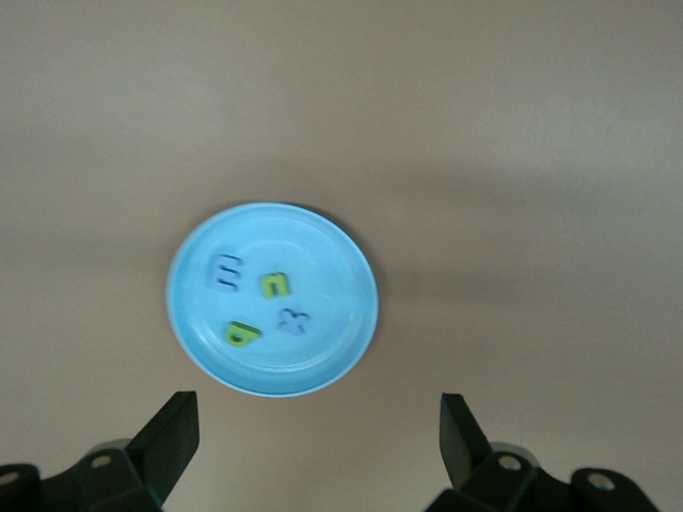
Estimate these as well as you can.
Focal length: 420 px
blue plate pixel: (320,251)
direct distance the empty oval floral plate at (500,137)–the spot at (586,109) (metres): not visible
